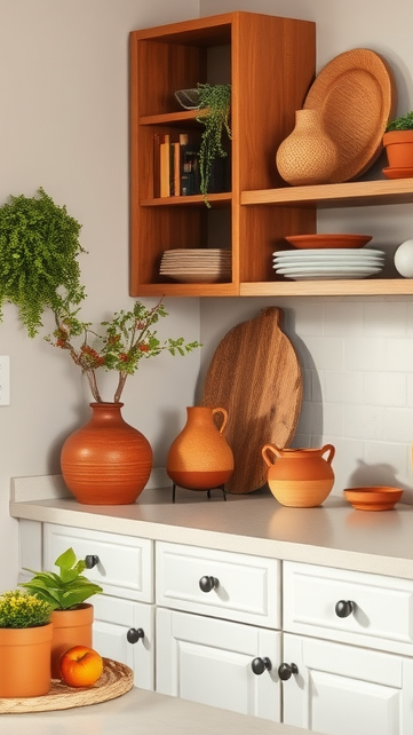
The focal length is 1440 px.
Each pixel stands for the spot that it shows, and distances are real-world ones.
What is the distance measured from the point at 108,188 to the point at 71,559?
246 cm

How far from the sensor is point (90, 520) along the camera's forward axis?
401 cm

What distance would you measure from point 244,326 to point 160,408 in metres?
0.39

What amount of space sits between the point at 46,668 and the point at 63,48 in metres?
2.72

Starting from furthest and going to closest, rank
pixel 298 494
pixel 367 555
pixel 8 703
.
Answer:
1. pixel 298 494
2. pixel 367 555
3. pixel 8 703

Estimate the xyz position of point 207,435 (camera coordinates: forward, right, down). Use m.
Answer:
(4.27, 0.00, 0.20)

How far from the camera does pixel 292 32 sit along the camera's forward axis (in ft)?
13.9

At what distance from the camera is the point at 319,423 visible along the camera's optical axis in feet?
14.2

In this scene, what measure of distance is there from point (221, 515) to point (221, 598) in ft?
1.07

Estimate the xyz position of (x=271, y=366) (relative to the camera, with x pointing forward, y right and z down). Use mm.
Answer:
(4389, 199, -2)

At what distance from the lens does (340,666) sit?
335 centimetres

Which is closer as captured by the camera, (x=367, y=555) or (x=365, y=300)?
(x=367, y=555)

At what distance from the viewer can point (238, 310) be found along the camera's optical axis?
15.1ft

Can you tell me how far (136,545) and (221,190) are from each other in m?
1.15

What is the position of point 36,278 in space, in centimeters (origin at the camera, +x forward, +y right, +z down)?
(419, -49, -26)

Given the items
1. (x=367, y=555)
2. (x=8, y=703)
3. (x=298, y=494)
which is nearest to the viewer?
(x=8, y=703)

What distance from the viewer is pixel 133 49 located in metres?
4.50

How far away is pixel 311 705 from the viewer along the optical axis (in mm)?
3429

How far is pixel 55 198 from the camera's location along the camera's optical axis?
436 centimetres

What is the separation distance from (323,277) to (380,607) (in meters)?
1.08

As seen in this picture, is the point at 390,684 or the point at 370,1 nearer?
the point at 390,684

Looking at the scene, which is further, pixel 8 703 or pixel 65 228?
pixel 65 228

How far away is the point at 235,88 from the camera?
416cm
